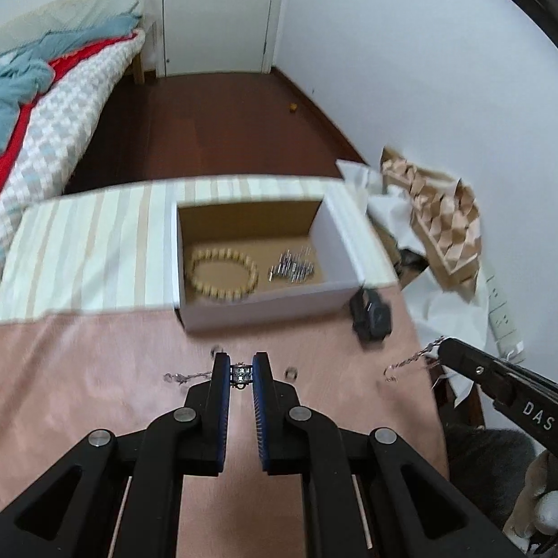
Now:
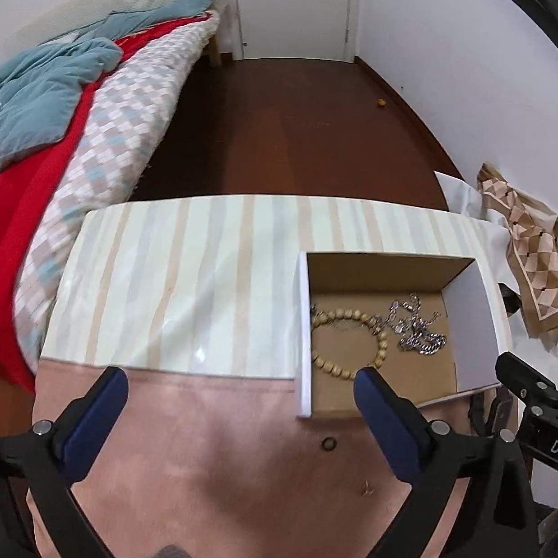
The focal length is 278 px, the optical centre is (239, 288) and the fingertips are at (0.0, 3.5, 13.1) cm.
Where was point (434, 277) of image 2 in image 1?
[297, 221]
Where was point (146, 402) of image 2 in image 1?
[72, 339]
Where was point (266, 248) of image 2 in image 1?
[159, 214]
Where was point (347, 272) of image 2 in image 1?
[213, 217]
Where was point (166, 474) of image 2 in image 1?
[90, 397]
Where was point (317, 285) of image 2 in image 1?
[194, 232]
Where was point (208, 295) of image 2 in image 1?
[116, 253]
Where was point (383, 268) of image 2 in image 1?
[247, 215]
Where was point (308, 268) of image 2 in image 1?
[181, 216]
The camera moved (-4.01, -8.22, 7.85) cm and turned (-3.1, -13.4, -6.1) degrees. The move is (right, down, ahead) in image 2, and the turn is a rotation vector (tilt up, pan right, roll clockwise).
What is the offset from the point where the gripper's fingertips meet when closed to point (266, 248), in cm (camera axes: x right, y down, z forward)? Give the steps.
Same point in image 1: (159, 214)
Lens distortion: too large to triangulate
Depth by eye ~ 28.9 cm
Right of the camera = (x - centre x) * depth / focal length = (266 - 239) * 28.9 / 278 = 2.8 cm
Down from the camera = (y - centre y) * depth / focal length = (248 - 288) * 28.9 / 278 = -4.2 cm
From the fingertips = (right, down, depth) - fingertips = (2.8, -4.2, 28.9) - (0.0, 3.5, 13.1) = (2.8, -7.7, 15.8) cm
Between the fingers? no
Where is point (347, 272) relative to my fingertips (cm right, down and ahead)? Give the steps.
Same point in image 1: (213, 217)
Lens distortion: small
Without the rotation = (213, 217) rotated by (3.1, 13.4, 6.1) degrees = (287, 201)
Parallax in y = 201 - 272 = -71 px
Pixels from centre = 201 - 288 = -87 px
Depth = (focal length * move down - pixels from centre * move ahead) / parallax = (278 * (-8.22) - (-87) * 7.85) / (-71) = (-2285.16 - (-682.95)) / (-71) = -1602.21 / (-71) = 22.6 cm
Right of the camera ~ 9.4 cm
Down from the camera ~ -1.4 cm
From the fingertips = (right, down, depth) - fingertips = (9.4, -1.4, 22.6) - (0.0, 3.5, 13.1) = (9.4, -4.9, 9.5) cm
Between the fingers? no
